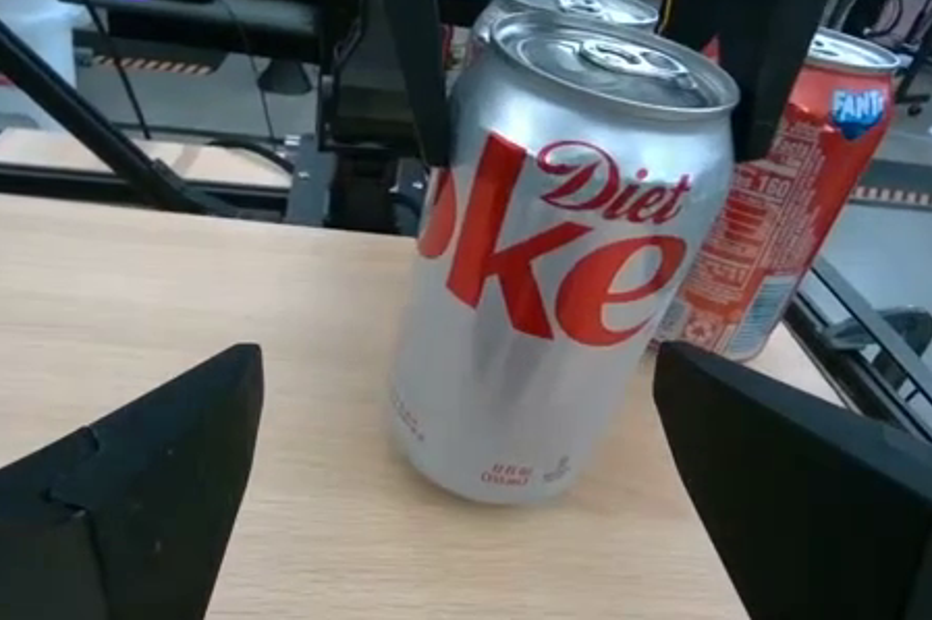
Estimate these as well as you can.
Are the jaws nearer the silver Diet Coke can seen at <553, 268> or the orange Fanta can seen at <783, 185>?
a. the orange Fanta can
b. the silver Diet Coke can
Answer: b. the silver Diet Coke can
